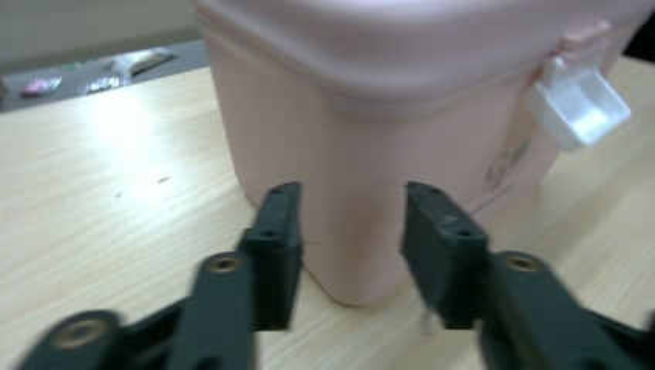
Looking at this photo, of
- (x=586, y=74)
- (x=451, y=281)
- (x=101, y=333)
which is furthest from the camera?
(x=586, y=74)

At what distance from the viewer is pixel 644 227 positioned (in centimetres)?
24.0

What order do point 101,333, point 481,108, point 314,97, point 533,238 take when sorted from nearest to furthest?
point 101,333
point 314,97
point 481,108
point 533,238

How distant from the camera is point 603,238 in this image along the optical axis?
0.230 meters

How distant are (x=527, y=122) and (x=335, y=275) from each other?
0.423 feet

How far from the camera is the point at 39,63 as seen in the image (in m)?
1.189

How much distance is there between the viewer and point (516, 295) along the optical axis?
5.9 cm

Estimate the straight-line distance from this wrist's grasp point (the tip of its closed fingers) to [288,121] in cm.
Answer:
4.0

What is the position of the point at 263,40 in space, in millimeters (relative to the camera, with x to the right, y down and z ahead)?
(-20, -46, 107)

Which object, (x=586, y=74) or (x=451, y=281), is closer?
(x=451, y=281)

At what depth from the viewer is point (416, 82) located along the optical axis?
100 mm

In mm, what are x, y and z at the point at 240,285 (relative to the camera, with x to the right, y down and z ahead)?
(-16, 19, 62)

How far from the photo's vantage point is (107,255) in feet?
0.657

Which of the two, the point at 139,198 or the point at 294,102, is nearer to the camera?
the point at 294,102

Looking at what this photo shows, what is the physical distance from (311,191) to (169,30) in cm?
153.2

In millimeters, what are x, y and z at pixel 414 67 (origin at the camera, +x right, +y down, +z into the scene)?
(26, -35, 99)

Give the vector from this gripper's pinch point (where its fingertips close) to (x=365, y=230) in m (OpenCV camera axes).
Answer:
(0.006, 0.017, 0.025)

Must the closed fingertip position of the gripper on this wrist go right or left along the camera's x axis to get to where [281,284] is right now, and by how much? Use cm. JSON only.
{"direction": "left", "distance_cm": 2.0}

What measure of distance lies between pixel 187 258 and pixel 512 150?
0.199 m

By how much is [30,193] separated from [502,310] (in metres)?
0.301

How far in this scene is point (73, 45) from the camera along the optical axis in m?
1.212

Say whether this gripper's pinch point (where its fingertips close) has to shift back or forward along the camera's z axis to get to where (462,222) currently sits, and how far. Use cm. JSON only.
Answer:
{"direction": "back", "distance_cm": 3.3}

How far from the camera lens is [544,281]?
0.205ft

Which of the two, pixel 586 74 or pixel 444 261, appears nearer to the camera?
pixel 444 261

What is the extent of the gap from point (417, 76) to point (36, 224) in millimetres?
252

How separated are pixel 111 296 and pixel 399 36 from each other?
0.629 ft

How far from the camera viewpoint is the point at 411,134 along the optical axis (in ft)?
0.382
